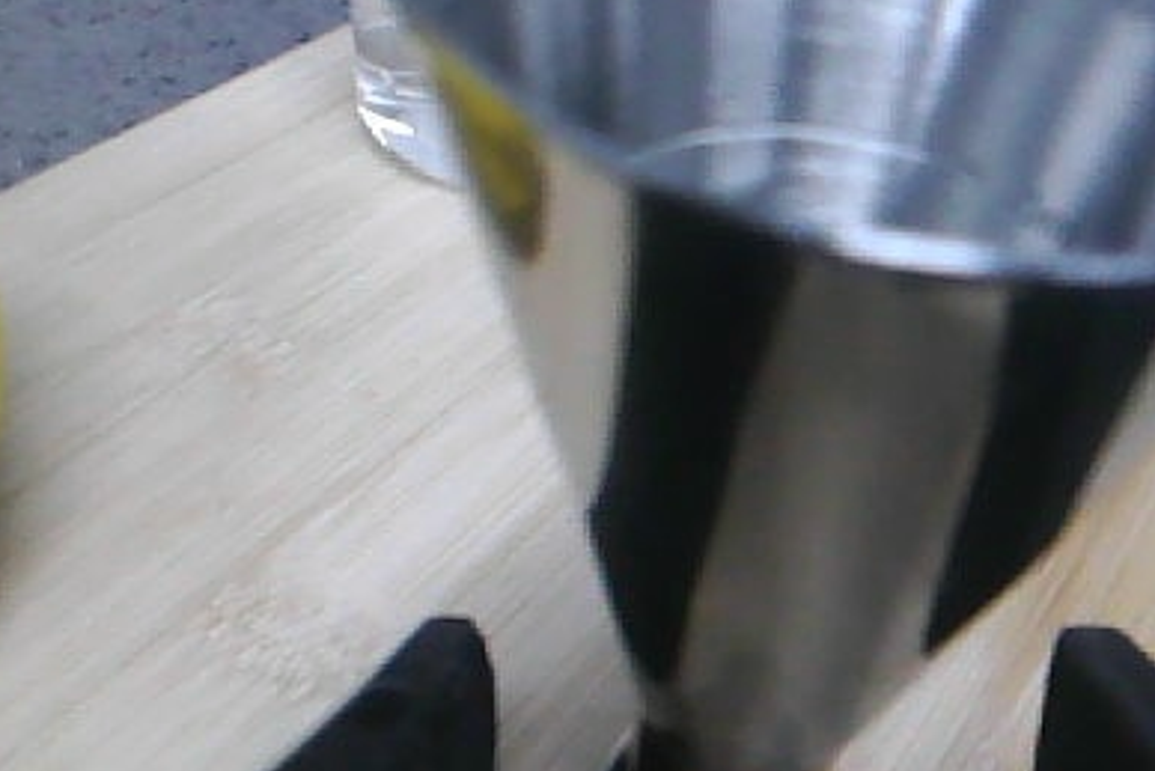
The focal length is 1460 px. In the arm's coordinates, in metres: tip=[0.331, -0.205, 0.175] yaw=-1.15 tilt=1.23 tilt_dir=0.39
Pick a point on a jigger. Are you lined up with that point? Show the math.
Jigger: at (912, 114)
Spot straight below the gripper: (774, 723)
Gap right in the picture: about 0.000 m
Gap up in the picture: about 0.002 m
Picture right, in the arm's axes = (cos(yaw), sin(yaw)) = (cos(-1.15), sin(-1.15)) = (0.408, -0.913)
Picture up, in the arm's axes = (-sin(yaw), cos(yaw)) = (0.913, 0.408)
Move = gap right * picture right + gap up * picture up = 0.000 * (0.408, -0.913) + 0.002 * (0.913, 0.408) = (0.002, 0.001) m
Target = tip + move = (0.331, -0.205) + (0.002, 0.001) = (0.333, -0.204) m
Distance to move = sqrt(0.002^2 + 0.001^2) = 0.002 m
Lined up (within 0.02 m)? 0.002 < 0.02, so yes
